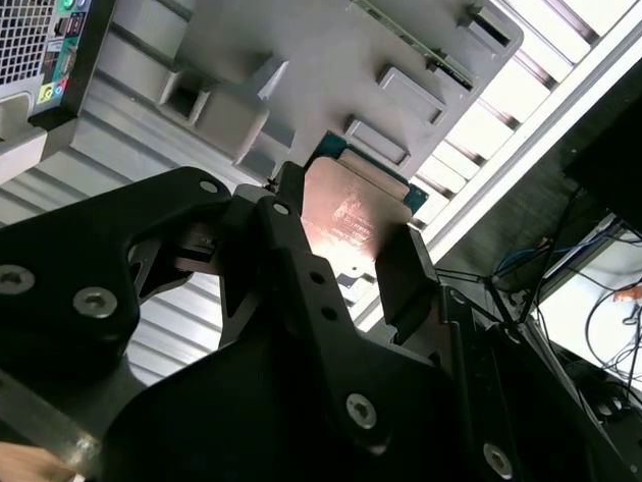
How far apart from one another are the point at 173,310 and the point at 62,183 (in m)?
0.17

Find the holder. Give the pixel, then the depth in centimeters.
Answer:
(302, 67), 31.5 centimeters

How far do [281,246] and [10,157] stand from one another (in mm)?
270

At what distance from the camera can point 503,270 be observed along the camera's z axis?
131.1cm

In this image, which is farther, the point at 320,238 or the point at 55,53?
the point at 55,53

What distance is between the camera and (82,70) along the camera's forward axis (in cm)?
30.9

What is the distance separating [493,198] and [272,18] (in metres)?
0.24

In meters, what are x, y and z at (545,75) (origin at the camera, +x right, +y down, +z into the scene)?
(0.179, -0.132, 0.320)

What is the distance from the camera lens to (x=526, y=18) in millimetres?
298

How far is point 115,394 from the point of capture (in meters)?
0.06

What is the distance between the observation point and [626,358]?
4.789 feet

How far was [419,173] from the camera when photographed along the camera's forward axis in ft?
1.20

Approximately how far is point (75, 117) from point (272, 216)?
30.8cm

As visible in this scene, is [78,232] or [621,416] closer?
[78,232]

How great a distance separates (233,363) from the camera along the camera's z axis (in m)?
0.07

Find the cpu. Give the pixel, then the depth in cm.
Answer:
(346, 206), 14.7 cm

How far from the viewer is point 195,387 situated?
6.1cm

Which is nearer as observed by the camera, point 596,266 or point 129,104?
point 129,104

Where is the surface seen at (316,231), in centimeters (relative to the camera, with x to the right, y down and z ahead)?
(-0.2, -0.3, 15.2)
